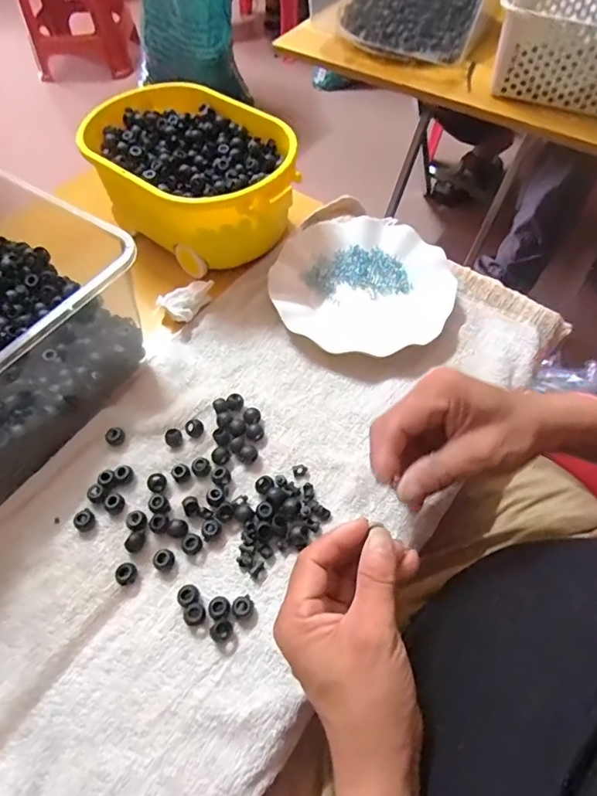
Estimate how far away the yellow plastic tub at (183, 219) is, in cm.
53.4
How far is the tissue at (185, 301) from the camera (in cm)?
49.6
